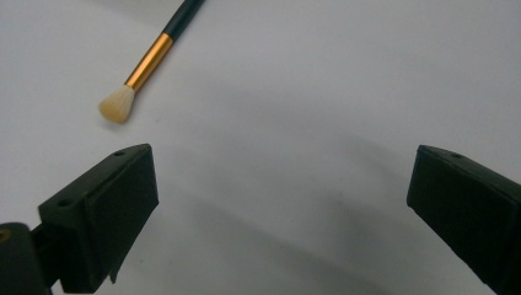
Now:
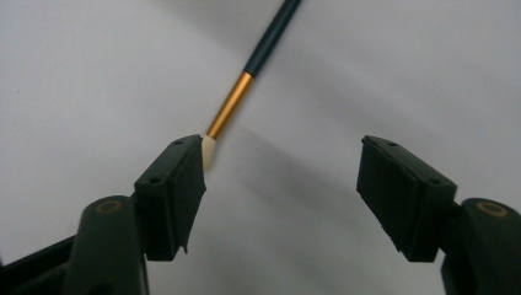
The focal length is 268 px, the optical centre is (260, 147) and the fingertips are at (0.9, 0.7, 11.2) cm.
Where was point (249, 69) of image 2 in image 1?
[167, 30]
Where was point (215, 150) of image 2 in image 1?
[134, 100]
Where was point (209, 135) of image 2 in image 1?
[127, 84]
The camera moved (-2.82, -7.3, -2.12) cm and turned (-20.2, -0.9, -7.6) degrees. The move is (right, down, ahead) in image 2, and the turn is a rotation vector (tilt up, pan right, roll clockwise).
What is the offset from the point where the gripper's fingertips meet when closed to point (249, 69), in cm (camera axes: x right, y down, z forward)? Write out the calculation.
In image 1: (167, 30)
Lens distortion: small
Without the rotation = (167, 30) rotated by (20.2, 0.9, 7.6) degrees = (175, -124)
Disparity in y = -124 - 69 = -193 px
Pixels from centre = -124 - 147 = -271 px
Depth = (focal length × move down - pixels from centre × move ahead) / disparity = (268 × (-7.3) - (-271) × (-2.12)) / (-193) = (-1956.4 - 574.52) / (-193) = -2530.92 / (-193) = 13.1 cm
Right of the camera = (x - centre x) × depth / focal length = (249 - 260) × 13.1 / 268 = -0.5 cm
Down from the camera = (y - centre y) × depth / focal length = (69 - 147) × 13.1 / 268 = -3.8 cm
Offset = (right, down, depth) - fingertips = (-0.5, -3.8, 13.1) - (0.9, 0.7, 11.2) = (-1.4, -4.5, 1.9) cm
Would the fingertips close on that exact spot? no
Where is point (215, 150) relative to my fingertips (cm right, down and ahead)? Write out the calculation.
In image 1: (134, 100)
Lens distortion: small
Without the rotation = (134, 100) rotated by (20.2, 0.9, 7.6) degrees = (136, -27)
Disparity in y = -27 - 150 = -177 px
Pixels from centre = -27 - 147 = -174 px
Depth = (focal length × move down - pixels from centre × move ahead) / disparity = (268 × (-7.3) - (-174) × (-2.12)) / (-177) = (-1956.4 - 368.88) / (-177) = -2325.28 / (-177) = 13.1 cm
Right of the camera = (x - centre x) × depth / focal length = (215 - 260) × 13.1 / 268 = -2.2 cm
Down from the camera = (y - centre y) × depth / focal length = (150 - 147) × 13.1 / 268 = 0.1 cm
Offset = (right, down, depth) - fingertips = (-2.2, 0.1, 13.1) - (0.9, 0.7, 11.2) = (-3.1, -0.6, 1.9) cm
Would the fingertips close on that exact spot? no
